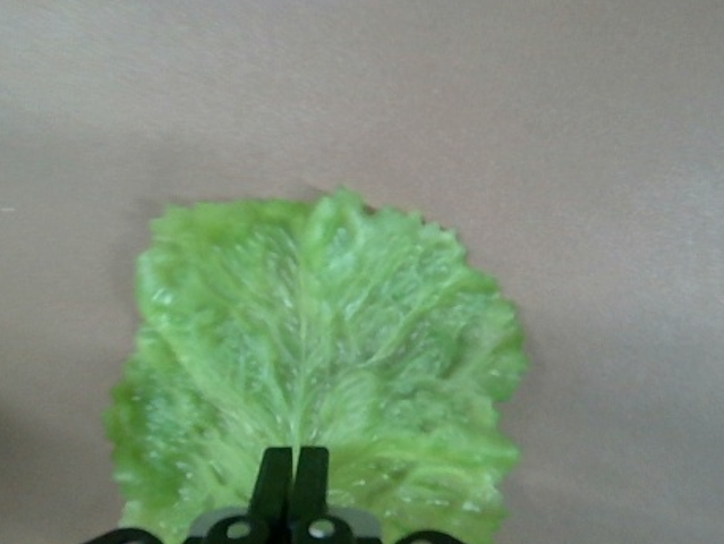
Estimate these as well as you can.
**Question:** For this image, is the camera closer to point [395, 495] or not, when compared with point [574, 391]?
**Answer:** yes

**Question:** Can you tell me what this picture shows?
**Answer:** A crinkly green lettuce leaf lies on a plain brownish-grey surface, with the closed black jaws of a gripper reaching over it from the bottom edge.

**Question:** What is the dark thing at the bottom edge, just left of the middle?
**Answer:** A black gripper with two jaws

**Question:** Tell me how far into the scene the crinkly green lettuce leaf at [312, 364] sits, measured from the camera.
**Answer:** 6 inches

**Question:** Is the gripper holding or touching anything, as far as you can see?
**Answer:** Its jaws overlap a lettuce leaf; contact is unclear

